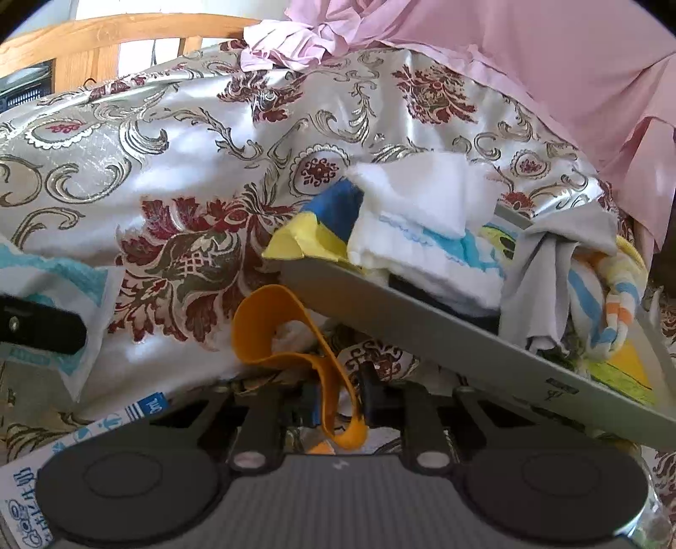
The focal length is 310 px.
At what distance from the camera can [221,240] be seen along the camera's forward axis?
0.667ft

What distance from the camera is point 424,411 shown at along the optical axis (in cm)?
7.7

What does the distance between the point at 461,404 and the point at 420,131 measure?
414 mm

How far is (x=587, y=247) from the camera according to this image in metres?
0.160

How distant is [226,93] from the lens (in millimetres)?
340

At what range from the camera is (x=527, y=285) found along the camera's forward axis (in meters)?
0.165

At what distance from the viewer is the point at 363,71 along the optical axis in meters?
0.447

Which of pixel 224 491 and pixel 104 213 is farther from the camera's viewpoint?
pixel 104 213

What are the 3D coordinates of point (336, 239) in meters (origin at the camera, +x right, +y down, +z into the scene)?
(-0.004, -0.032, 0.182)

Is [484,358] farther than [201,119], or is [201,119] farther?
[201,119]

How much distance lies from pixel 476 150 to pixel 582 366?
353 millimetres

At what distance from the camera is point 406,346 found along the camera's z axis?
16.4 cm

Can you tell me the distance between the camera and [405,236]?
176mm

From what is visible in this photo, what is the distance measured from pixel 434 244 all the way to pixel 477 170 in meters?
0.076

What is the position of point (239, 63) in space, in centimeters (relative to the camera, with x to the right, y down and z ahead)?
(-17.8, -40.0, 41.4)

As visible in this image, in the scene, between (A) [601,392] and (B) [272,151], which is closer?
(A) [601,392]

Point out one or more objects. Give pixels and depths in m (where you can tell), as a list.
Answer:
- pink sheet (549,63): 0.509 m
- orange band (295,338)
- grey tray (422,333): 0.152 m

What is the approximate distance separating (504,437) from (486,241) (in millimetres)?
169
